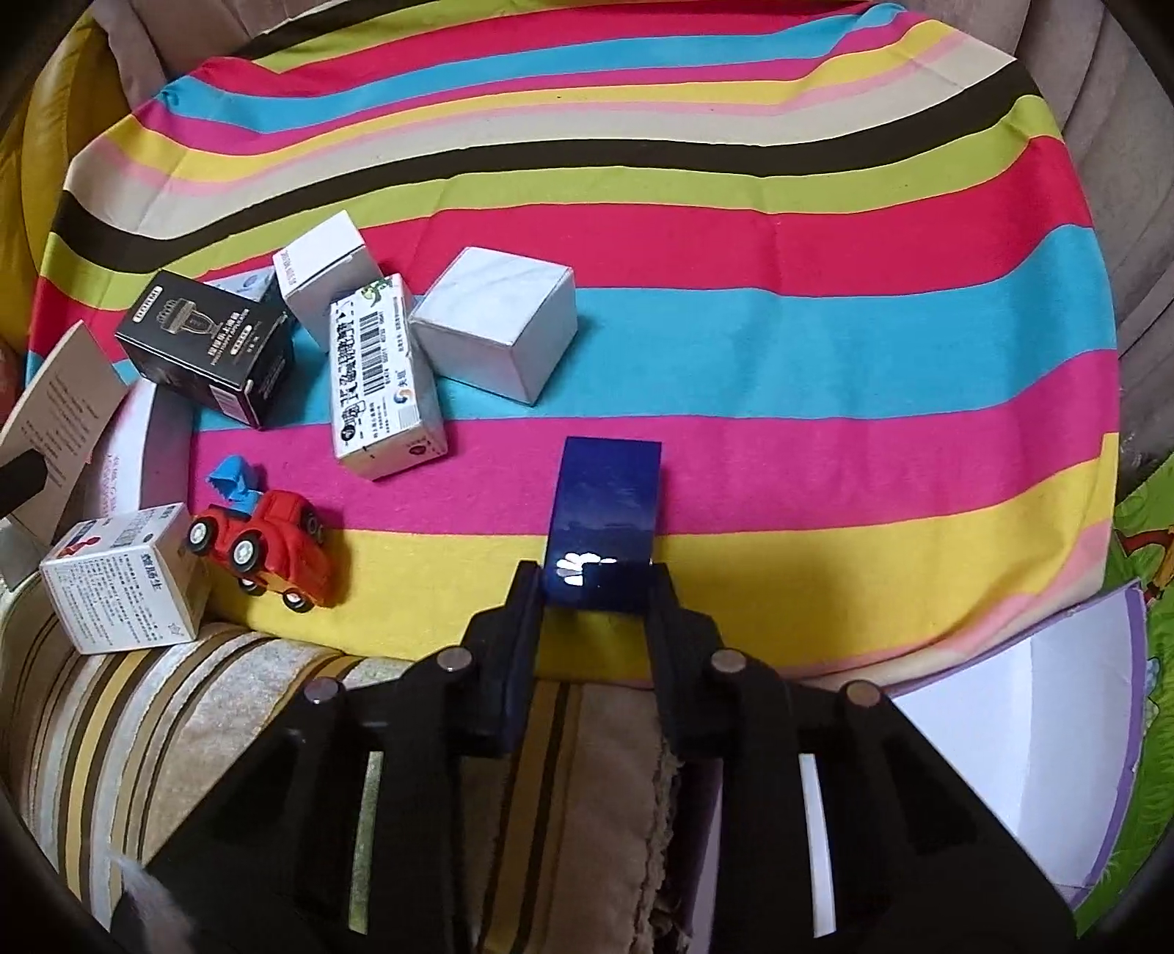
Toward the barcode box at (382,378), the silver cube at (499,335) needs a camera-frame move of 4.2 centimetres left, 1.1 centimetres down and 0.6 centimetres forward.
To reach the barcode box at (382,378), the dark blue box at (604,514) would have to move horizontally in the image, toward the left.
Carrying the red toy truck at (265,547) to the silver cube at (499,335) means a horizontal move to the right in the frame.
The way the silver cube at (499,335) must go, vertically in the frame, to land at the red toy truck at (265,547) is down.
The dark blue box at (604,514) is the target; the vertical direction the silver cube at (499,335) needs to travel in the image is down.
